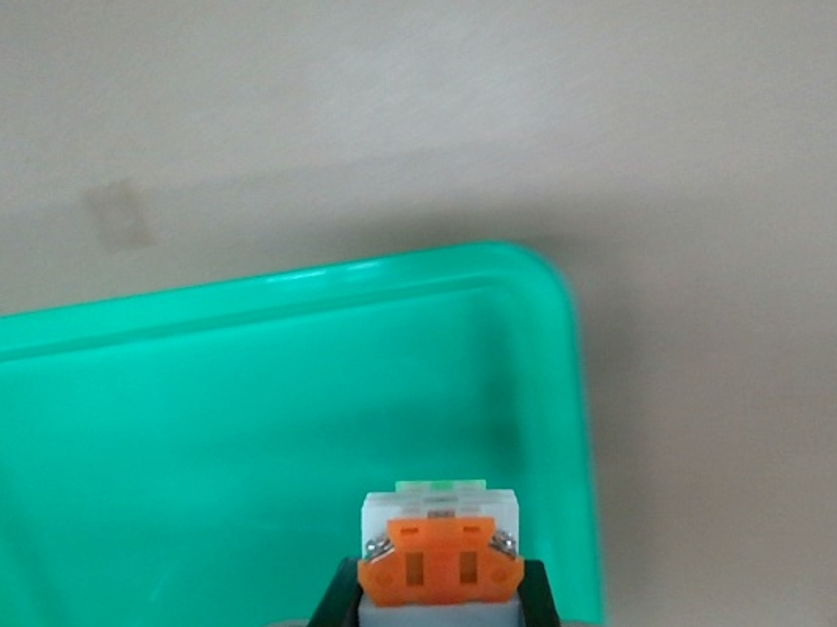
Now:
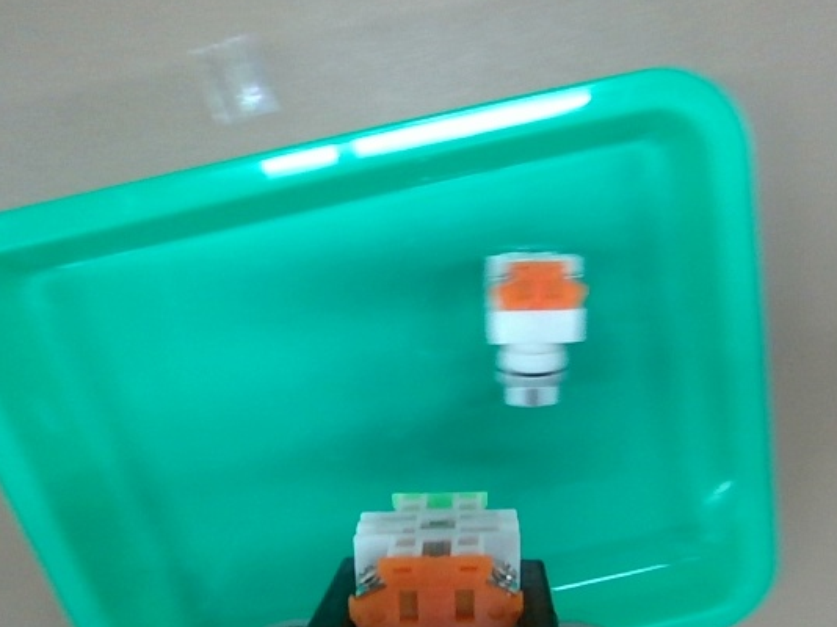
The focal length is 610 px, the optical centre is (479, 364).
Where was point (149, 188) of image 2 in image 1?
[30, 321]
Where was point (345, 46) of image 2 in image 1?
[218, 198]
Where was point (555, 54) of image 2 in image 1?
[409, 212]
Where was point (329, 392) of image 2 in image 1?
[206, 490]
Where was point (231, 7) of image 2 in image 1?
[114, 160]
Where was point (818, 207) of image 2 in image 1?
[652, 352]
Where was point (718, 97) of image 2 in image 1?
[541, 271]
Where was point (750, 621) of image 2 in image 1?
out of view
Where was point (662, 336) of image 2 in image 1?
[510, 455]
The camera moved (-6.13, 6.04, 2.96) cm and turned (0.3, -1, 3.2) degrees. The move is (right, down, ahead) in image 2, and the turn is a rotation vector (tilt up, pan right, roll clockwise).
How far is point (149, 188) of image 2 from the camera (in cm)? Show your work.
In image 1: (30, 321)
Lens distortion: small
Corrected for the turn = (30, 321) rotated by (-0.3, 1, -3.2) degrees = (45, 349)
Parallax in y = 349 - 188 = 161 px
Pixels from centre = 349 - 364 = -15 px
Depth = (focal length × move down - pixels from centre × move ahead) / parallax = (610 × 6.04 - (-15) × 2.96) / 161 = (3684.4 - (-44.4)) / 161 = 3728.8 / 161 = 23.2 cm
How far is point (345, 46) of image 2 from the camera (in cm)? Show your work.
In image 1: (218, 198)
Lens distortion: small
Corrected for the turn = (218, 198) rotated by (-0.3, 1, -3.2) degrees = (222, 217)
Parallax in y = 217 - 46 = 171 px
Pixels from centre = 217 - 364 = -147 px
Depth = (focal length × move down - pixels from centre × move ahead) / parallax = (610 × 6.04 - (-147) × 2.96) / 171 = (3684.4 - (-435.12)) / 171 = 4119.52 / 171 = 24.1 cm
